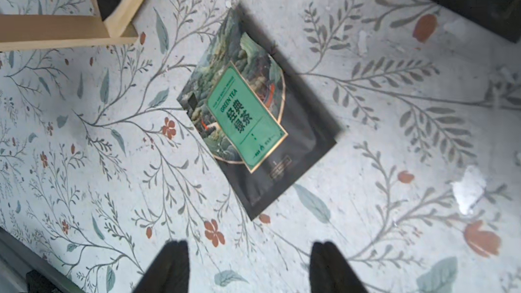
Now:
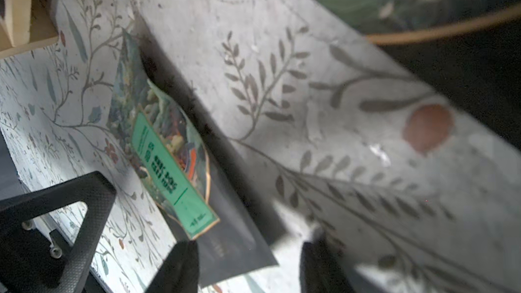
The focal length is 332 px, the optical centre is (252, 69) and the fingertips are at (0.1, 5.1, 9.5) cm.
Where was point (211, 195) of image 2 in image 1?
[283, 115]
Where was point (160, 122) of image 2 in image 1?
[247, 70]
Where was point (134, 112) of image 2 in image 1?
[222, 70]
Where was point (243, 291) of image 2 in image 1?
[292, 204]
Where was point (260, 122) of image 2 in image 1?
[326, 54]
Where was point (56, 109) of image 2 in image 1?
[104, 109]
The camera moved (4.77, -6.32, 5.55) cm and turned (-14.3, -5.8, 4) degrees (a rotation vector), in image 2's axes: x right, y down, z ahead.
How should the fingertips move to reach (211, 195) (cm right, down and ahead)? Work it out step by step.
Same point in image 1: (283, 115)
Lens distortion: small
With the camera's turn undone = (283, 115) rotated by (14.3, 5.8, -4) degrees = (318, 28)
Disparity in y = 28 - 195 = -167 px
Pixels from centre = 28 - 69 = -41 px
Depth = (focal length * move down - pixels from centre * move ahead) / disparity = (332 * (-6.32) - (-41) * 5.55) / (-167) = (-2098.24 - (-227.55)) / (-167) = -1870.69 / (-167) = 11.2 cm
Right of the camera ≈ -1.4 cm
Down from the camera ≈ 4.0 cm
Offset = (right, down, depth) - fingertips = (-1.4, 4.0, 11.2) - (0.1, 5.1, 9.5) = (-1.5, -1.1, 1.7) cm
Between the fingers? no
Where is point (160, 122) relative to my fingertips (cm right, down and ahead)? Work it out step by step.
Same point in image 1: (247, 70)
Lens distortion: small
With the camera's turn undone = (247, 70) rotated by (14.3, 5.8, -4) degrees = (278, -16)
Disparity in y = -16 - 122 = -138 px
Pixels from centre = -16 - 69 = -85 px
Depth = (focal length * move down - pixels from centre * move ahead) / disparity = (332 * (-6.32) - (-85) * 5.55) / (-138) = (-2098.24 - (-471.75)) / (-138) = -1626.49 / (-138) = 11.8 cm
Right of the camera ≈ -3.3 cm
Down from the camera ≈ 1.7 cm
Offset = (right, down, depth) - fingertips = (-3.3, 1.7, 11.8) - (0.1, 5.1, 9.5) = (-3.4, -3.4, 2.3) cm
Between the fingers? no
